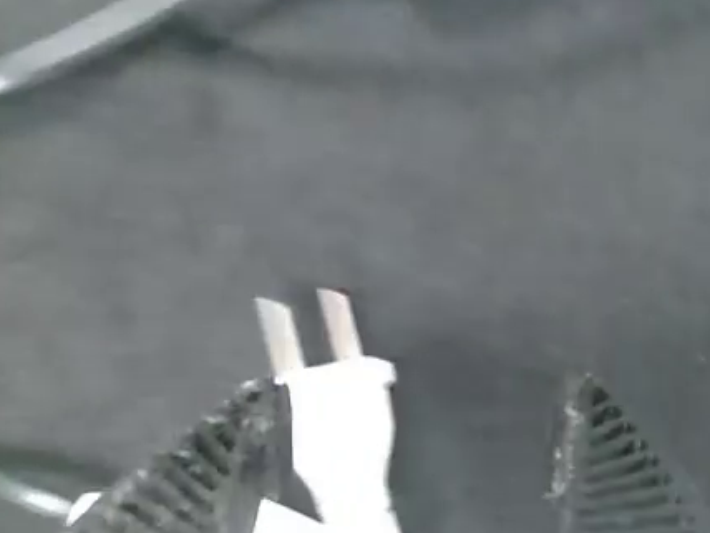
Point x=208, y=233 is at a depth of 153 mm.
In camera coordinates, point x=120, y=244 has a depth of 154 mm.
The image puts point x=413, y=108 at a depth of 149 mm.
